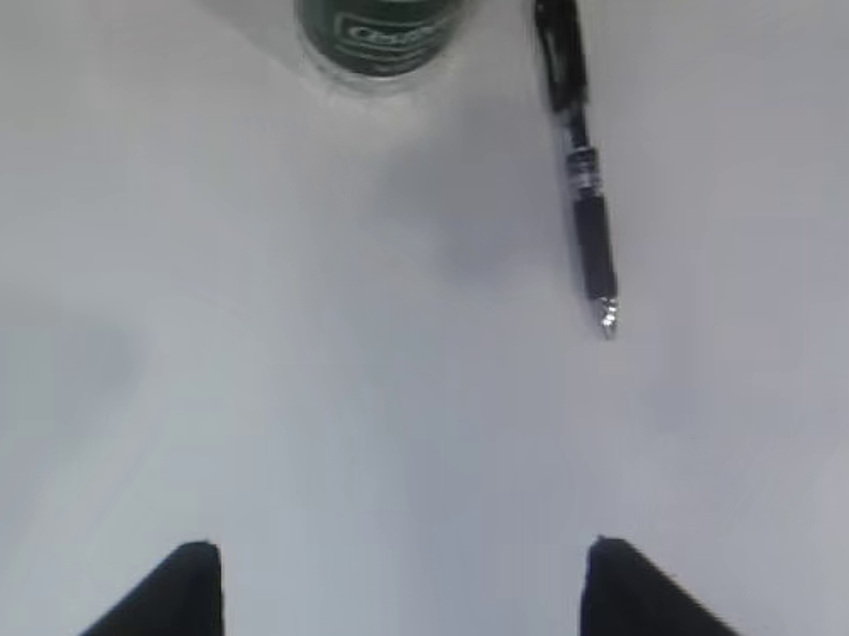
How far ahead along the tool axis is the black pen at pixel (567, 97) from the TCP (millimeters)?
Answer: 233
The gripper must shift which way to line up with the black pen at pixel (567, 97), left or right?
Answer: right
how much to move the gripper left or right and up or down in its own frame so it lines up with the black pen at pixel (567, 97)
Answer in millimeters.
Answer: right 64, up 59
